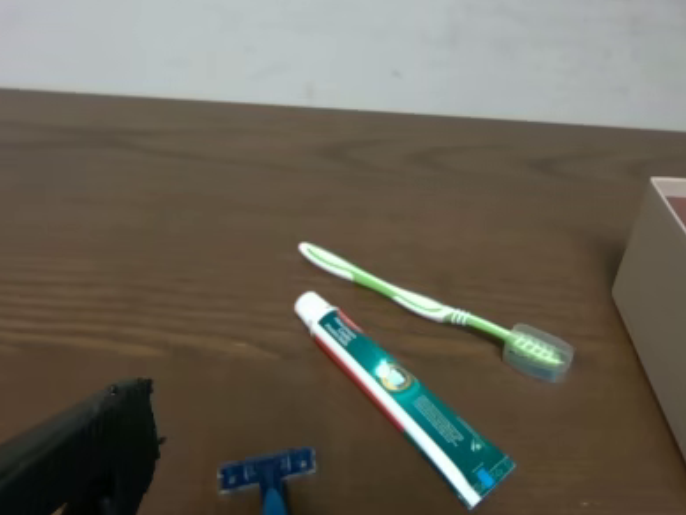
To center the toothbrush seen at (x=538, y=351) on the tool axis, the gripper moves 7cm to the right and 14cm down.
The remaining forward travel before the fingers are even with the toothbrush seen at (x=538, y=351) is 18cm.
